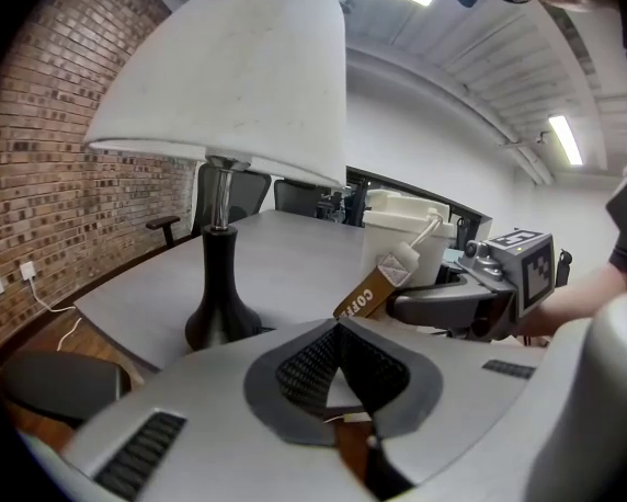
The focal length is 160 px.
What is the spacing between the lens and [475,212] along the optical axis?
2.014m

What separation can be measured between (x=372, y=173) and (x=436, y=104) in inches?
61.21

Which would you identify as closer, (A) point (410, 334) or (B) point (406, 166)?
(A) point (410, 334)

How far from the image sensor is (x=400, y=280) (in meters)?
0.116

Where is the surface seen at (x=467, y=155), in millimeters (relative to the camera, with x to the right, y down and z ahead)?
(2352, -1458, 1642)

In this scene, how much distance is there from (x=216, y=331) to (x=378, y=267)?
18.2cm

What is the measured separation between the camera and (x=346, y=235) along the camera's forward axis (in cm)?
89.5

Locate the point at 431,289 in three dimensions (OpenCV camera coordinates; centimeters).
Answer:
(9.6, 3.4, 11.5)

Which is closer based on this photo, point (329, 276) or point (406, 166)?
point (329, 276)

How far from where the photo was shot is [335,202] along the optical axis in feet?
7.444

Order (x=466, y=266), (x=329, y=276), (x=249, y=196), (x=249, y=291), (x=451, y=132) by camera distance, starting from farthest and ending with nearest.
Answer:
(x=451, y=132)
(x=249, y=196)
(x=329, y=276)
(x=249, y=291)
(x=466, y=266)

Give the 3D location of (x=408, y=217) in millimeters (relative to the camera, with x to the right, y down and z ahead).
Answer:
(72, -25, 112)

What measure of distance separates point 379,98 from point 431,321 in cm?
253.7

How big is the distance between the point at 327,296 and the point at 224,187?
25.5 cm

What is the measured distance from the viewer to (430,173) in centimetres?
178.6

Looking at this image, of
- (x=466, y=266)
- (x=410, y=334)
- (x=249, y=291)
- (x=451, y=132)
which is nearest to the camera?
(x=410, y=334)

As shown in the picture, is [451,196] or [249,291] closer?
[249,291]

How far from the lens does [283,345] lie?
77mm

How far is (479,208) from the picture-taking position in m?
1.914

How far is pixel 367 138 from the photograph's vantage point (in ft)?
5.505

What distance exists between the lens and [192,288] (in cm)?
25.1

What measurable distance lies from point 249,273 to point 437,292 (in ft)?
1.079

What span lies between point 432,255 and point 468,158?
309.8 cm
